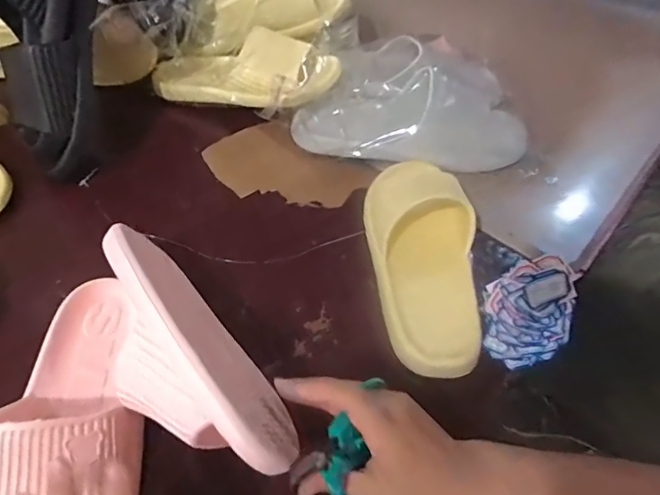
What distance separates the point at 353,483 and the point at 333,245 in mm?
242

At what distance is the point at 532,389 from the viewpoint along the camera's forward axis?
1160 mm

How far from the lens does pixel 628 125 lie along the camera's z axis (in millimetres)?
745

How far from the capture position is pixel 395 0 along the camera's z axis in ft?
3.28

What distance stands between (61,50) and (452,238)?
43.6 cm

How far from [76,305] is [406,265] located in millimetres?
304

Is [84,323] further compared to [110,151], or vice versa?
[110,151]

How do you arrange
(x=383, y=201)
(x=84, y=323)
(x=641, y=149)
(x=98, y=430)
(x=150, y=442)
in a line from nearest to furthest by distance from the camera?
(x=98, y=430)
(x=150, y=442)
(x=84, y=323)
(x=383, y=201)
(x=641, y=149)

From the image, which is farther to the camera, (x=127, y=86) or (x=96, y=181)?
(x=127, y=86)

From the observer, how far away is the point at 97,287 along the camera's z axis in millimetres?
424

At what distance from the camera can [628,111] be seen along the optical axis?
0.73 meters

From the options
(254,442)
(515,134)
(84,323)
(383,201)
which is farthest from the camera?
(515,134)

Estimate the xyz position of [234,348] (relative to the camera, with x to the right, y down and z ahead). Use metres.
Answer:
(-0.080, 0.085, 0.395)

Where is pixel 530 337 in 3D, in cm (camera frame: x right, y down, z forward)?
(16.3, 7.4, 40.3)

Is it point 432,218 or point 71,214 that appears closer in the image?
point 432,218

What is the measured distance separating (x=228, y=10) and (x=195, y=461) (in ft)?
1.89

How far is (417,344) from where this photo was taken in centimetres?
41.6

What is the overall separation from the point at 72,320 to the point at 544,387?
1062 millimetres

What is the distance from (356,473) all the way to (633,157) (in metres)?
0.70

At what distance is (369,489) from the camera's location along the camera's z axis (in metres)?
0.32

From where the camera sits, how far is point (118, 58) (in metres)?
0.61

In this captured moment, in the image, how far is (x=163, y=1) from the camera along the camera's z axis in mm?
506

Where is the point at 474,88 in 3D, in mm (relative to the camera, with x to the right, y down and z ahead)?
(177, -196, 602)
